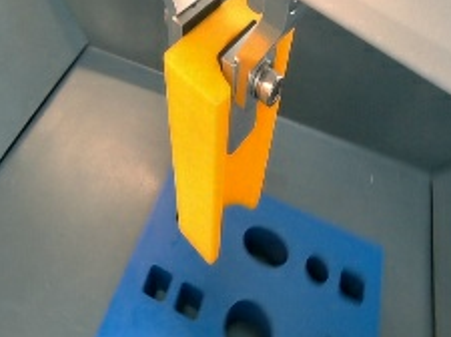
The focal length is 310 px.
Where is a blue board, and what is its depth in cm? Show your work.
Pixel: (277, 335)
Edge pixels: (109, 308), (378, 323)
Size in pixels = √((378 − 109)² + (323 − 308)²) = 269 px
Physical size ≈ 24.1 cm
Depth = focal length × physical size ÷ size in pixels = 310 × 24.1 ÷ 269 = 27.8 cm
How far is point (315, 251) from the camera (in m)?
0.306
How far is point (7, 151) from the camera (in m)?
0.427
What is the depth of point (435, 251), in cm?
35.1
